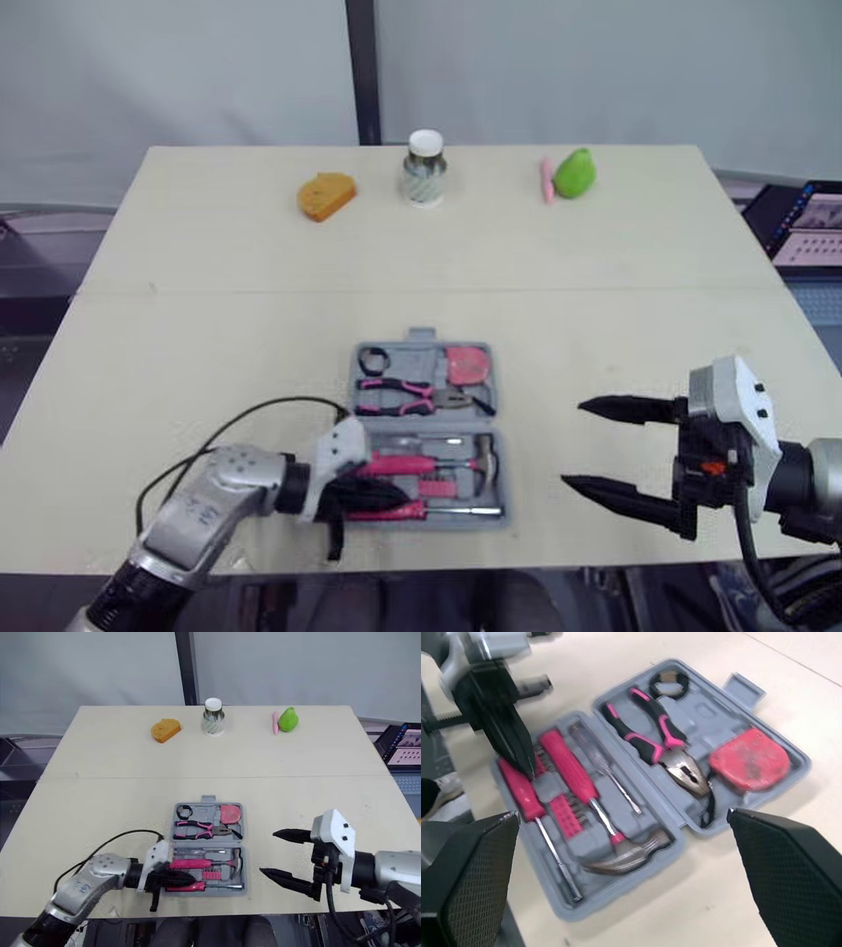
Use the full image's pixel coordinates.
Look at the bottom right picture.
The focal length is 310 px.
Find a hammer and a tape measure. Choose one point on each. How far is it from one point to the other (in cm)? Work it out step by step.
Hammer: at (628, 854), depth ≈ 24.8 cm
Tape measure: at (750, 759), depth ≈ 26.5 cm
Gap in the image plane ≈ 13.3 cm
Depth gap = 26.5 − 24.8 = 1.7 cm
Total distance = √(gap in the image plane² + depth gap²) = √(13.3² + 1.7²) = 13.4 cm
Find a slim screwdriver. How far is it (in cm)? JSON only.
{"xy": [604, 770], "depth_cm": 29.8}
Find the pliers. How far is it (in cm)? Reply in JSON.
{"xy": [680, 767], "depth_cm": 28.0}
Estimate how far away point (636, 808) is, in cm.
26.9
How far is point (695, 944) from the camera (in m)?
0.217
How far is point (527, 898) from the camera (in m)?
0.260
